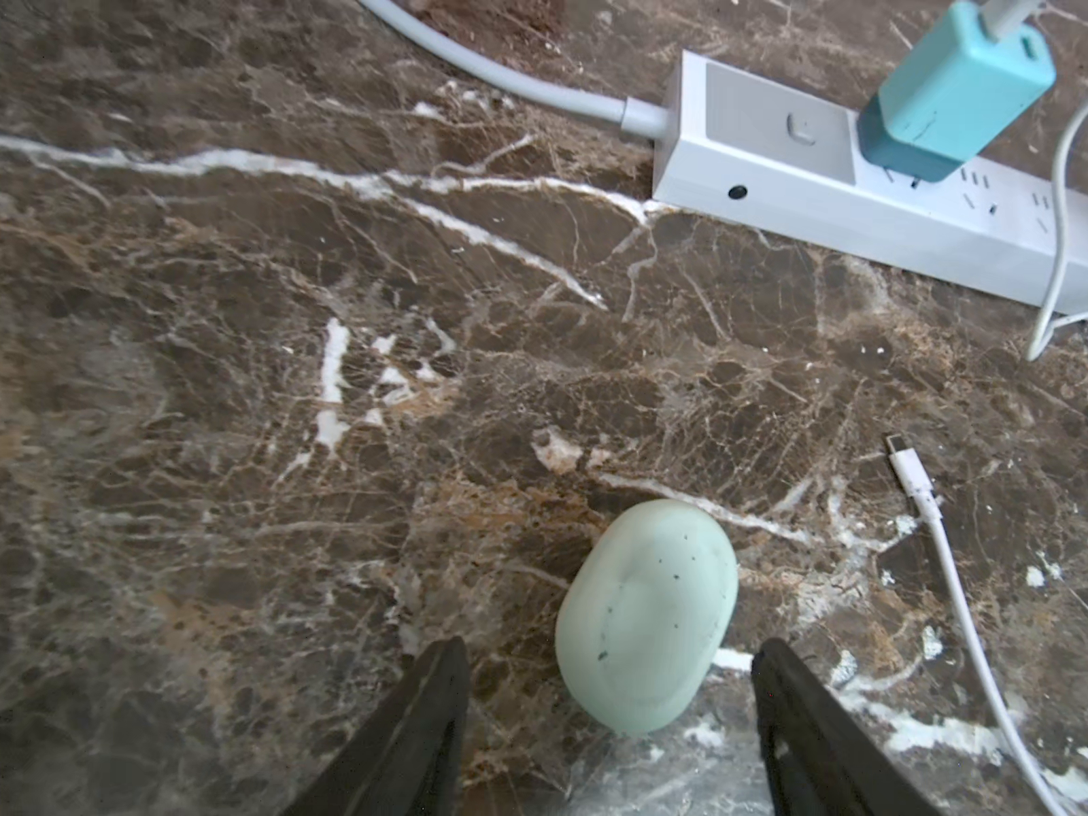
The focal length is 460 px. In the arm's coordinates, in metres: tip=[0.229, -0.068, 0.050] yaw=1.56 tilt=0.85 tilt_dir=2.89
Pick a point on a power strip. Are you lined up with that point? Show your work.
Power strip: pixel (762, 162)
Where the gripper would land if it went straight down: (589, 656)
Offset right in the image ~ 0.063 m
Offset up in the image ~ 0.155 m
Image right, in the arm's axes = (cos(yaw), sin(yaw)) = (cos(1.56), sin(1.56)) = (0.011, 1.000)
Image up, in the arm's axes = (-sin(yaw), cos(yaw)) = (-1.000, 0.011)
Move = offset right * image right + offset up * image up = 0.063 * (0.011, 1.000) + 0.155 * (-1.000, 0.011) = (-0.154, 0.065) m
New position = tip + move = (0.229, -0.068) + (-0.154, 0.065) = (0.075, -0.003) m
Length of the move = sqrt((-0.154)**2 + 0.065**2) = 0.167 m
Lined up (within 0.02 m)? 0.167 >= 0.02, so no
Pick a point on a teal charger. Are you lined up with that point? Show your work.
Teal charger: pixel (966, 80)
Where the gripper would land if it went straight down: (589, 656)
Offset right in the image ~ 0.117 m
Offset up in the image ~ 0.164 m
Image right, in the arm's axes = (cos(yaw), sin(yaw)) = (cos(1.56), sin(1.56)) = (0.011, 1.000)
Image up, in the arm's axes = (-sin(yaw), cos(yaw)) = (-1.000, 0.011)
Move = offset right * image right + offset up * image up = 0.117 * (0.011, 1.000) + 0.164 * (-1.000, 0.011) = (-0.163, 0.119) m
New position = tip + move = (0.229, -0.068) + (-0.163, 0.119) = (0.066, 0.051) m
Length of the move = sqrt((-0.163)**2 + 0.119**2) = 0.202 m
Lined up (within 0.02 m)? 0.202 >= 0.02, so no
